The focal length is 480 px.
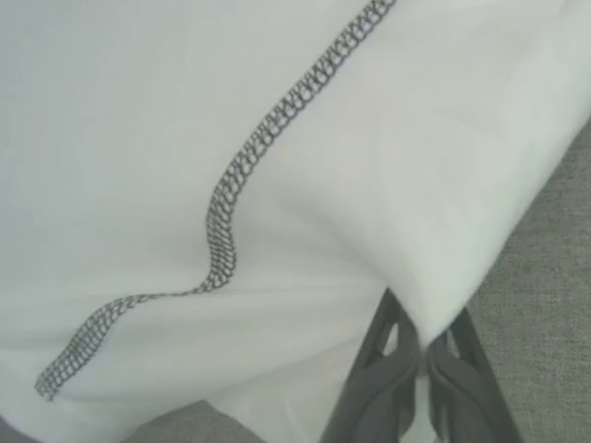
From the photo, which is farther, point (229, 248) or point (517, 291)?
point (229, 248)

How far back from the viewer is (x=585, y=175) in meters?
0.112

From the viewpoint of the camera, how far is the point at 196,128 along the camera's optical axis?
0.534 ft

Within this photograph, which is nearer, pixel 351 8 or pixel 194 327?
pixel 351 8

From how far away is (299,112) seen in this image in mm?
142

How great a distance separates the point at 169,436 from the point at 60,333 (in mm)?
54

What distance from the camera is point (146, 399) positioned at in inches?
6.96

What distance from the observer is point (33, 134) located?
0.631 feet

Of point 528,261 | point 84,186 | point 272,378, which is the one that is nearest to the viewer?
point 528,261

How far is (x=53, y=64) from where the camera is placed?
0.188m

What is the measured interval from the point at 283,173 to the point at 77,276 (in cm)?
9.4

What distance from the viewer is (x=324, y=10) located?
143 millimetres

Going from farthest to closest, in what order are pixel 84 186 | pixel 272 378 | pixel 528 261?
pixel 84 186
pixel 272 378
pixel 528 261

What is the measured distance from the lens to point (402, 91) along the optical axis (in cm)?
12.8

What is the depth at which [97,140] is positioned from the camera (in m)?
0.179

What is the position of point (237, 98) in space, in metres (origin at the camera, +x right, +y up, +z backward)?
(-0.017, 0.037, -0.157)

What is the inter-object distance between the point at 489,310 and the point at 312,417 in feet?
0.204

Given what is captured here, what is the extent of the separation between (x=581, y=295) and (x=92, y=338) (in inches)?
6.30

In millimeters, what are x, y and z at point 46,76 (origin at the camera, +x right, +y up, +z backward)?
(-84, 50, -189)

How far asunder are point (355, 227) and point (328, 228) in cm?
1.1

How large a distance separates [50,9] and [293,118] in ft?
0.340

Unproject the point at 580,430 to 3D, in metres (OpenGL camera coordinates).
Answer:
(0.078, -0.058, -0.117)
